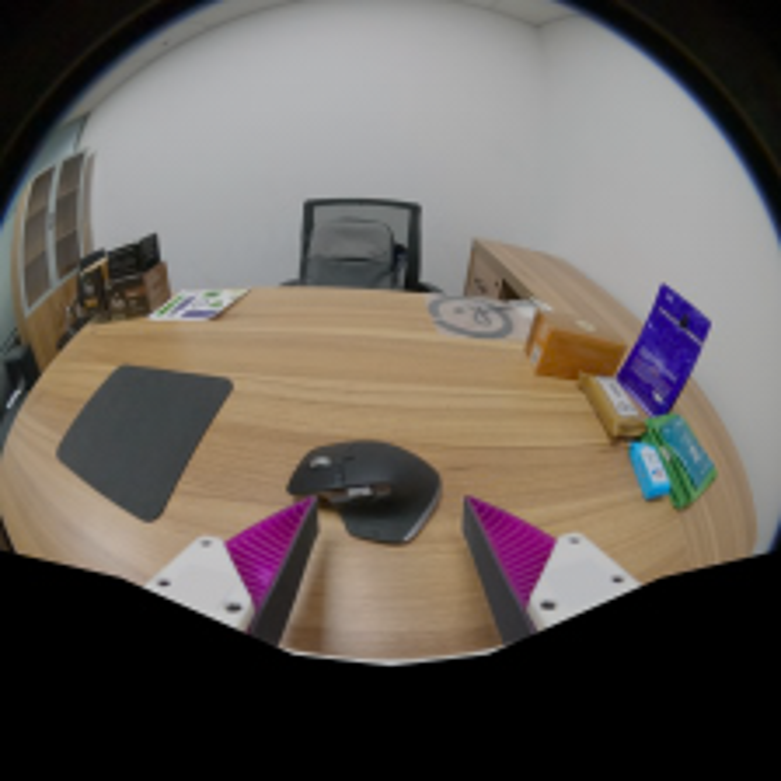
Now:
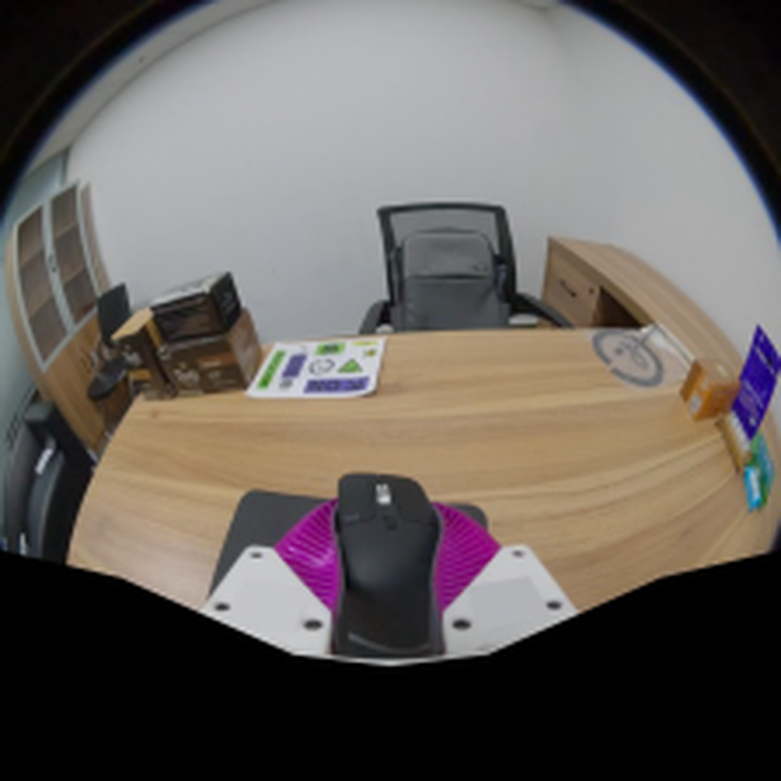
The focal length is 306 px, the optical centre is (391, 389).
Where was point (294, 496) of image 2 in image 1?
[139, 367]
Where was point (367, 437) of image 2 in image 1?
[197, 340]
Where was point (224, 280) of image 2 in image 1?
[150, 238]
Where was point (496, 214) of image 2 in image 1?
[411, 211]
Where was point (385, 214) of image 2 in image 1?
[309, 206]
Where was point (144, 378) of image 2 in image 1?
[93, 305]
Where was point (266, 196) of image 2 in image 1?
[233, 185]
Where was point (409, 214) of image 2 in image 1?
[331, 207]
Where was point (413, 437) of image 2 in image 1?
[222, 341]
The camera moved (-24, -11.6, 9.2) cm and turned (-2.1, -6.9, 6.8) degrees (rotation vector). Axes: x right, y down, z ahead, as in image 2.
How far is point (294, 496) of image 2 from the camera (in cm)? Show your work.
Same point in image 1: (139, 367)
Lens distortion: too large to triangulate
Estimated depth: about 29.5 cm
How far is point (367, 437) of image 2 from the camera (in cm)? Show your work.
Same point in image 1: (197, 340)
Lens distortion: too large to triangulate
Estimated depth: about 35.4 cm
